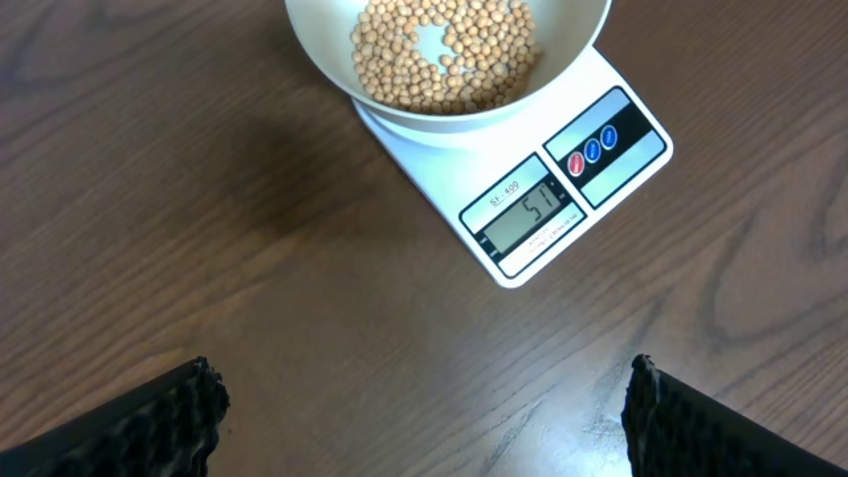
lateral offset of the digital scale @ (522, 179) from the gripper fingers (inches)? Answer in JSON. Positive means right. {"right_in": 2.5}
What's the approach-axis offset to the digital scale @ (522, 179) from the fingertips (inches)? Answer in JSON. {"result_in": 8.0}
